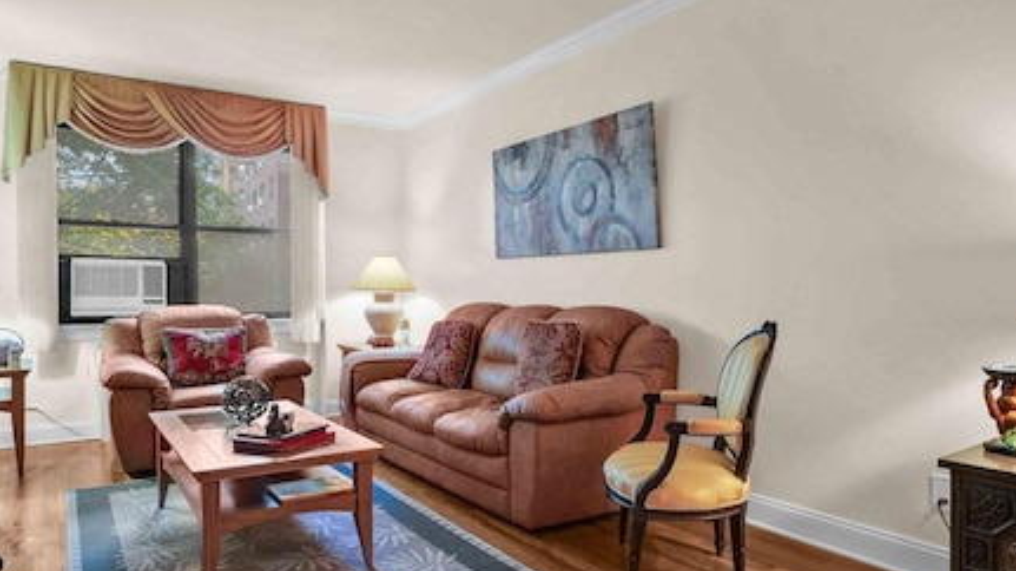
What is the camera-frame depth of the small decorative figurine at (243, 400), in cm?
291.0
